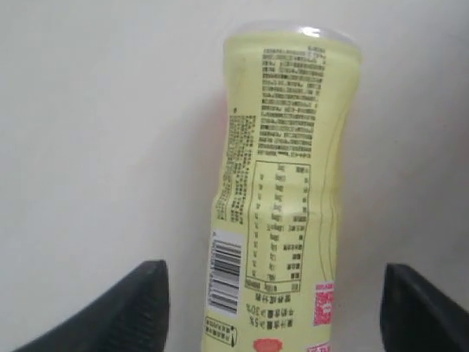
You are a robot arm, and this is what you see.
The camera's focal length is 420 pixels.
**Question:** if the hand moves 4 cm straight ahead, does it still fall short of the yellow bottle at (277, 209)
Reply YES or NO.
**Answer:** YES.

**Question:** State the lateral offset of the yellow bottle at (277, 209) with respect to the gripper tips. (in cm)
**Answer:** left by 0.1

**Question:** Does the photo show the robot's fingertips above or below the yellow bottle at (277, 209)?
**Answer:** Below.

